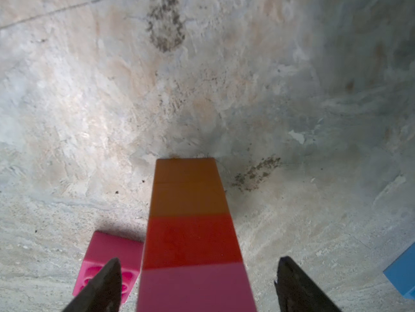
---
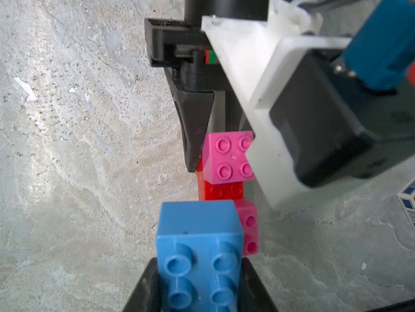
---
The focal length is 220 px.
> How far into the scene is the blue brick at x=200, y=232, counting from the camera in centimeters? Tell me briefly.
The depth of the blue brick at x=200, y=232 is 8.2 cm.
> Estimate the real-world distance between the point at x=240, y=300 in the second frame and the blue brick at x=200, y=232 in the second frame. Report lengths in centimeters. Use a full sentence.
The segment joining the point at x=240, y=300 in the second frame and the blue brick at x=200, y=232 in the second frame has a length of 3.0 cm.
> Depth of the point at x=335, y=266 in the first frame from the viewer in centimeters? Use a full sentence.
The distance between the lens and the point at x=335, y=266 in the first frame is 18.5 cm.
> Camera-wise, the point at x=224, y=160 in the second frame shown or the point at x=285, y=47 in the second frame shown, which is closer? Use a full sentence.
Comparing how far the point at x=224, y=160 in the second frame shown and the point at x=285, y=47 in the second frame shown are from the camera, the nearer is the point at x=285, y=47 in the second frame shown.
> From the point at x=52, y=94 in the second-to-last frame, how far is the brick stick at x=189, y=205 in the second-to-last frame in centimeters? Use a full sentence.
Measured in 3D, the distance from the point at x=52, y=94 in the second-to-last frame to the brick stick at x=189, y=205 in the second-to-last frame is 7.4 cm.
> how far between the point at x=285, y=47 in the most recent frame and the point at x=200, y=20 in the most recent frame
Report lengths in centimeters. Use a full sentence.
The vector from the point at x=285, y=47 in the most recent frame to the point at x=200, y=20 in the most recent frame has a length of 6.8 cm.
